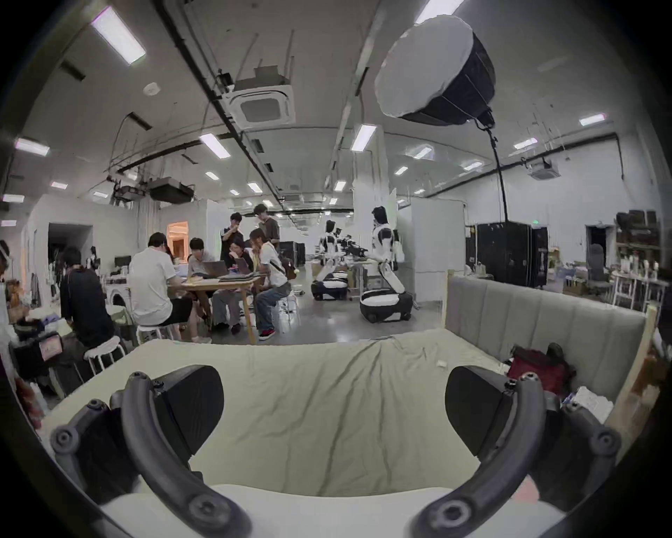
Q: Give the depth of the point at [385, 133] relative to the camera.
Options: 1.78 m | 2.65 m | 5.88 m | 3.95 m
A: 5.88 m
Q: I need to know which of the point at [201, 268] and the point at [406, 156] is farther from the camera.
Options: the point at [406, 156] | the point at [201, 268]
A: the point at [406, 156]
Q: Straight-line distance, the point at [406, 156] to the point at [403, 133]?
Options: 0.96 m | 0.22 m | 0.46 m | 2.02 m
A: 0.96 m
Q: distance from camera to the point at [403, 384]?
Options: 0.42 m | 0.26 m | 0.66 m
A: 0.66 m
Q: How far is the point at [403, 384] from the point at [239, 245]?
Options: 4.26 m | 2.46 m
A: 2.46 m
